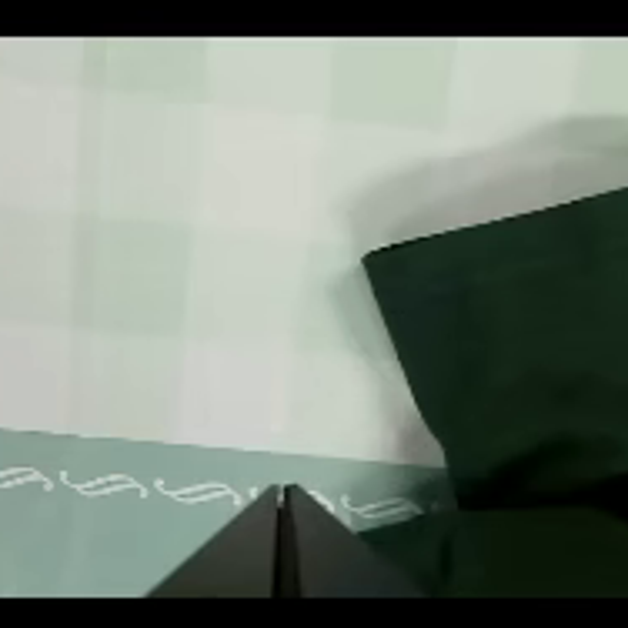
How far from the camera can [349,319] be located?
0.29 meters

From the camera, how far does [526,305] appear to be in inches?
10.30

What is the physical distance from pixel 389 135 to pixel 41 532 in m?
0.20

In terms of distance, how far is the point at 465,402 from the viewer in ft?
0.89

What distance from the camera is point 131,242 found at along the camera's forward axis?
26.9cm

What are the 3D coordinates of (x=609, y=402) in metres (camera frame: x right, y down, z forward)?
(0.101, 0.030, 0.266)

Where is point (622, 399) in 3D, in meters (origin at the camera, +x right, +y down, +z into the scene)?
(0.105, 0.029, 0.266)

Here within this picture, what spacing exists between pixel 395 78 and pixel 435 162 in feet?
0.10

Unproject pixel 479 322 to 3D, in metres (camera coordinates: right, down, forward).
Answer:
(0.056, 0.003, 0.263)

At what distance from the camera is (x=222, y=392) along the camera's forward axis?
0.29 metres

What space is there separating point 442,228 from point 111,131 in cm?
12.1

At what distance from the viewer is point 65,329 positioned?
0.903 ft

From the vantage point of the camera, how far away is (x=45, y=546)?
297mm

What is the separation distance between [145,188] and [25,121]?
4.4 centimetres

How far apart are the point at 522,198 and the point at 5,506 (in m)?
0.23

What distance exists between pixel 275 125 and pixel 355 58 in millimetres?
34

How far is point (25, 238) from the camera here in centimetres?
26.5

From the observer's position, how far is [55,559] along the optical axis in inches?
11.78
